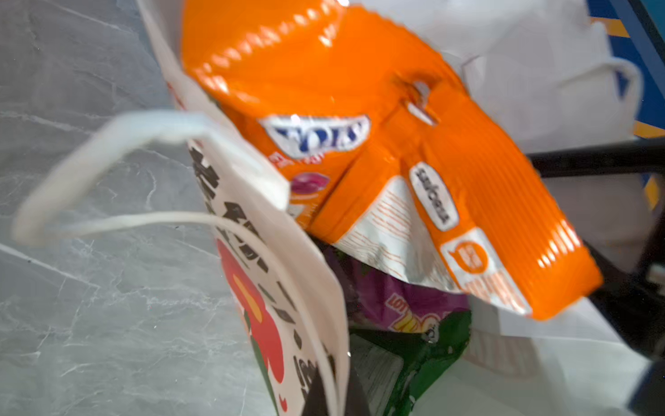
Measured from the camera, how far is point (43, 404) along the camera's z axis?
28.0 centimetres

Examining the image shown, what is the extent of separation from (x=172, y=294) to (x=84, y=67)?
0.254m

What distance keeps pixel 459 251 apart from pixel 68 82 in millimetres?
425

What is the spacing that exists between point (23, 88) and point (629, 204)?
0.495 meters

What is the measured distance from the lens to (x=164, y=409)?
292mm

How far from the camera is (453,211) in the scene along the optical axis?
0.092 metres

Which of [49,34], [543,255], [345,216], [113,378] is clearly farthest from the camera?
[49,34]

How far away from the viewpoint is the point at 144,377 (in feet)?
0.965

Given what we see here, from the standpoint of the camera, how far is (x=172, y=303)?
0.307 meters

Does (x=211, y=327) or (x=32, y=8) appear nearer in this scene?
(x=211, y=327)

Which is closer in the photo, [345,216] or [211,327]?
[345,216]

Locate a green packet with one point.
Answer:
(424, 357)

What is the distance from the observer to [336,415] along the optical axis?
69 millimetres

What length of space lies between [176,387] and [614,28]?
0.676 meters

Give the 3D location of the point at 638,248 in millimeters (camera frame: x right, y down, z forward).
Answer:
(103, 13, 100)

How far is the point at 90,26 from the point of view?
1.117 feet

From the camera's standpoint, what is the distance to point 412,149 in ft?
0.305

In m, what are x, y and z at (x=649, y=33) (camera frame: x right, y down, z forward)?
(0.405, -0.208, 0.375)

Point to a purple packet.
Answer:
[386,297]
